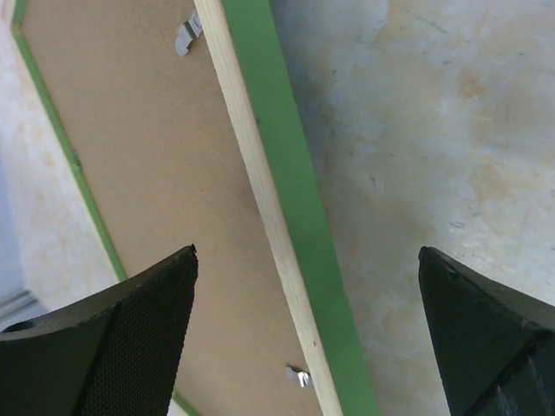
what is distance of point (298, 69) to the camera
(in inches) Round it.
9
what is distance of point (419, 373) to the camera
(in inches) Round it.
10
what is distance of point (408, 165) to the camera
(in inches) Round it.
8
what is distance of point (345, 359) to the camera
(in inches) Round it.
6
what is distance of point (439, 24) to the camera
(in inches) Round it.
7
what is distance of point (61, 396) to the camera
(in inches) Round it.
3
